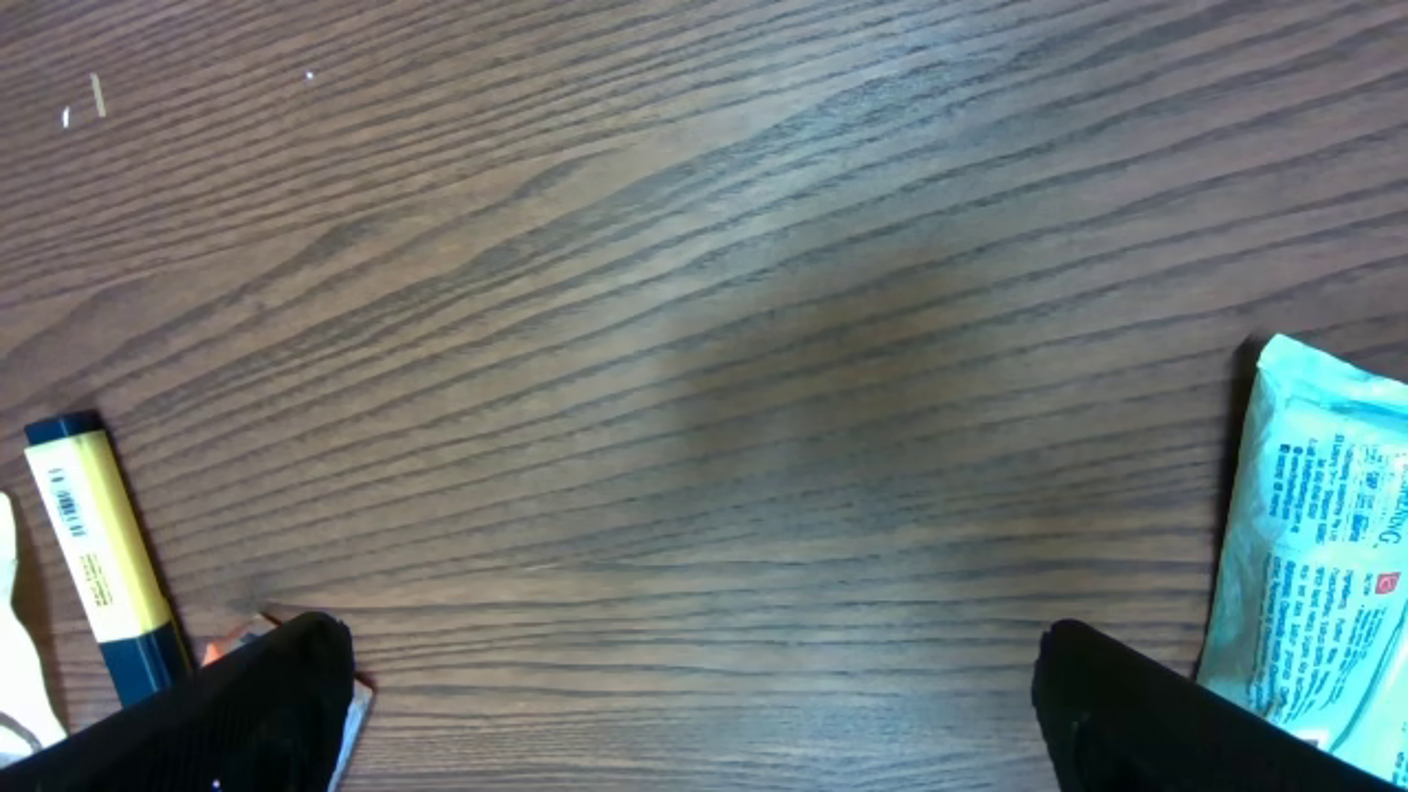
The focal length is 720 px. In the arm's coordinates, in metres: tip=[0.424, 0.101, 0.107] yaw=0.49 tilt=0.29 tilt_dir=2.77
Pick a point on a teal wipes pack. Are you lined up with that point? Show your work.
Teal wipes pack: at (1321, 551)
Going straight down, the gripper lands at: (776, 435)
Offset right in the picture ≈ 0.124 m
Offset up in the picture ≈ -0.013 m
Picture right, in the arm's axes = (cos(yaw), sin(yaw)) = (cos(0.49), sin(0.49)) = (0.882, 0.471)
Picture up, in the arm's axes = (-sin(yaw), cos(yaw)) = (-0.471, 0.882)
Move = offset right * picture right + offset up * picture up = 0.124 * (0.882, 0.471) + (-0.013) * (-0.471, 0.882) = (0.115, 0.047) m
Goal = tip + move = (0.424, 0.101) + (0.115, 0.047) = (0.539, 0.148) m
Length of the move = sqrt(0.115^2 + 0.047^2) = 0.124 m
Lined up (within 0.02 m)? 0.124 >= 0.02, so no
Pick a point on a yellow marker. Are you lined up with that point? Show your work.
Yellow marker: at (102, 562)
Going straight down, the gripper lands at: (776, 435)
Offset right in the picture ≈ -0.235 m
Offset up in the picture ≈ -0.057 m
Picture right, in the arm's axes = (cos(yaw), sin(yaw)) = (cos(0.49), sin(0.49)) = (0.882, 0.471)
Picture up, in the arm's axes = (-sin(yaw), cos(yaw)) = (-0.471, 0.882)
Move = offset right * picture right + offset up * picture up = -0.235 * (0.882, 0.471) + (-0.057) * (-0.471, 0.882) = (-0.180, -0.161) m
Goal = tip + move = (0.424, 0.101) + (-0.180, -0.161) = (0.244, -0.060) m
Length of the move = sqrt((-0.180)^2 + (-0.161)^2) = 0.241 m
Lined up (within 0.02 m)? 0.241 >= 0.02, so no
